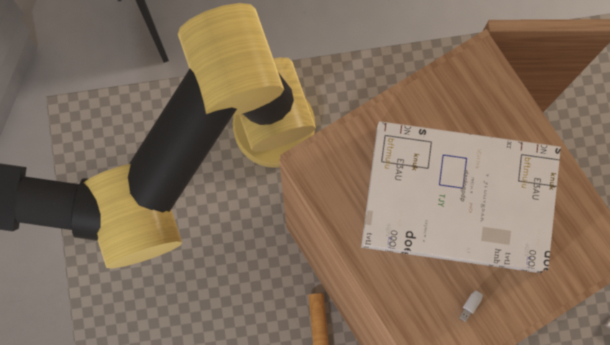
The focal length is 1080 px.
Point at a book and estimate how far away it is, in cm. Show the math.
Pixel: (462, 197)
Opposite edges: (370, 184), (554, 210)
Span in the image = sqrt((554 - 370)**2 + (210 - 184)**2) = 186 px
Real span ~ 20.0 cm
Distance from the camera = focal length * real span / span in the image = 1080 * 20.0 / 186 = 116.1 cm
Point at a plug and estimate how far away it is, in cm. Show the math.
Pixel: (471, 305)
Opposite edges: (462, 319), (479, 292)
Span in the image = sqrt((479 - 462)**2 + (319 - 292)**2) = 32 px
Real span ~ 3.4 cm
Distance from the camera = focal length * real span / span in the image = 1080 * 3.4 / 32 = 114.8 cm
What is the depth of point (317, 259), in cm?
153.5
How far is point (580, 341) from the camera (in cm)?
175.7
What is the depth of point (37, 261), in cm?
255.9
